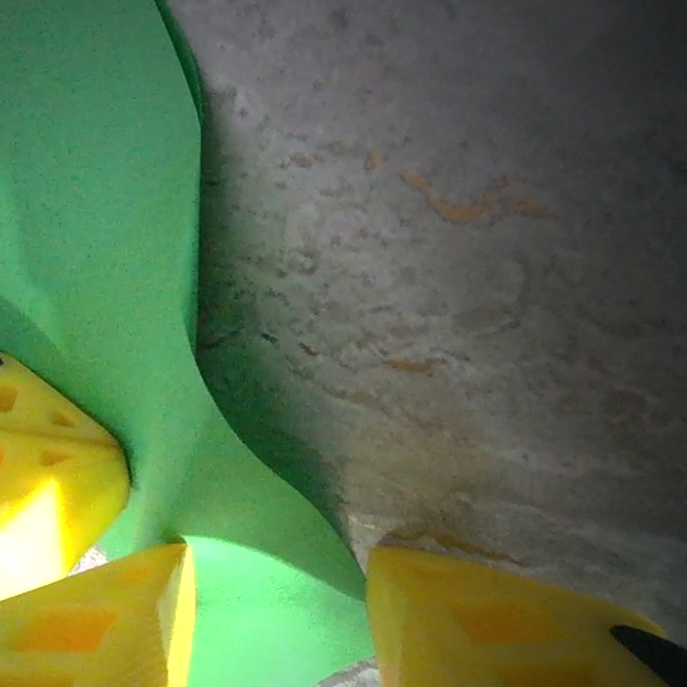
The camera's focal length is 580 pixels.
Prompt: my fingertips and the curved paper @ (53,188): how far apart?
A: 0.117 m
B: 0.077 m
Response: B

